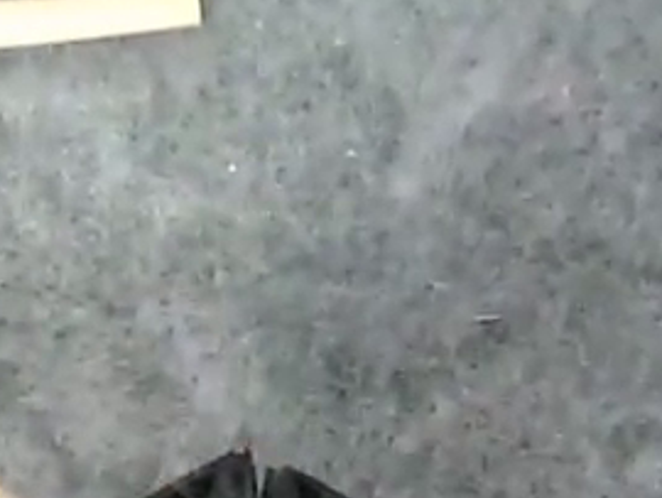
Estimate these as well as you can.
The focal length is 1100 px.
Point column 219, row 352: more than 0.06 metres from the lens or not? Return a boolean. true
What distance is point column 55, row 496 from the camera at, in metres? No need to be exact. 0.14 metres
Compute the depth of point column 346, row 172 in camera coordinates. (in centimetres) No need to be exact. 14 centimetres
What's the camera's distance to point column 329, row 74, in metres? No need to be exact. 0.14 metres
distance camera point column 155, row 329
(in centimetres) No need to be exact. 14 centimetres
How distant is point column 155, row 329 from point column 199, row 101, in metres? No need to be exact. 0.03 metres
